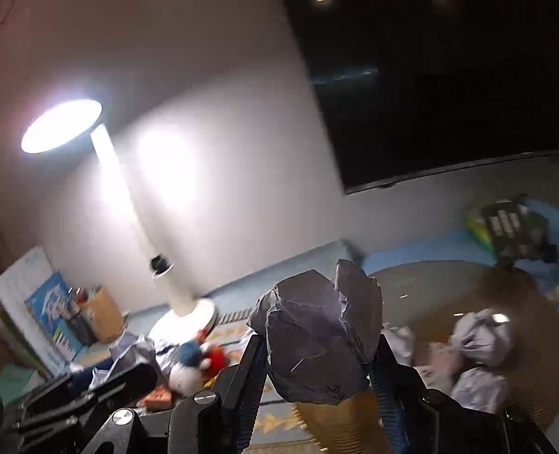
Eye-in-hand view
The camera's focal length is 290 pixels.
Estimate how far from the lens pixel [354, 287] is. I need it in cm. 10.4
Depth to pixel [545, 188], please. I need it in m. 0.416
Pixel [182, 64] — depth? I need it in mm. 444
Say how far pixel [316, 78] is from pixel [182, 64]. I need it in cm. 26.9
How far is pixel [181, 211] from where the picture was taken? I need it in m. 0.545
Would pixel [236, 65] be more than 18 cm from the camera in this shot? yes
